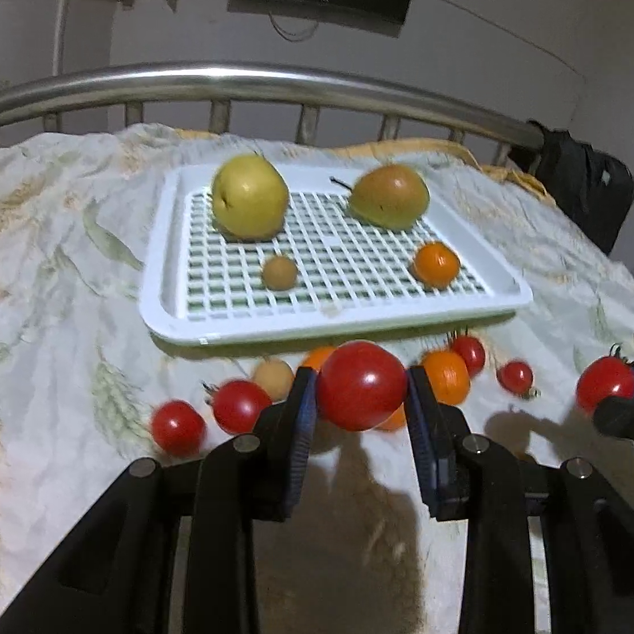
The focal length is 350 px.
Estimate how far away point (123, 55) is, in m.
0.972
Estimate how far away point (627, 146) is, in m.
1.571
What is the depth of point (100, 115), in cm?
105.1
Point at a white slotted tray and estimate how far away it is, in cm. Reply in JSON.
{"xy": [203, 293], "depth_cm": 23.5}
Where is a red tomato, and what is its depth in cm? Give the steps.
Location: (363, 383)
Endpoints: (336, 424), (383, 349)
Size in pixels = √((383 - 336)² + (424 - 349)²) = 89 px
Physical size ≈ 2.9 cm
Distance = focal length · physical size / size in pixels = 350 · 2.9 / 89 = 11.4 cm
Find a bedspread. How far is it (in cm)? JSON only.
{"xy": [64, 260], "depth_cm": 21.9}
